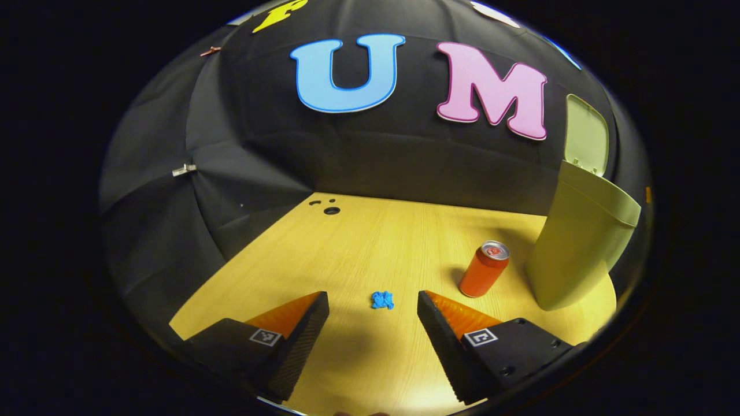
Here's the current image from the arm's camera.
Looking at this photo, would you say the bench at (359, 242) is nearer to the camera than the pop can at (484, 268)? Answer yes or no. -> no
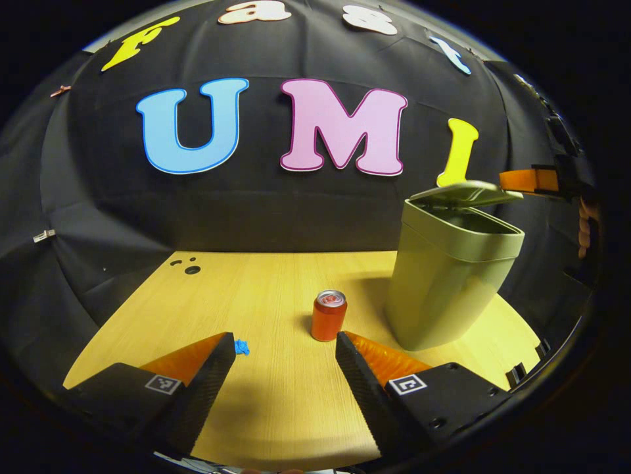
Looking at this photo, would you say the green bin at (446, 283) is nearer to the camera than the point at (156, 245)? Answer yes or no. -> yes
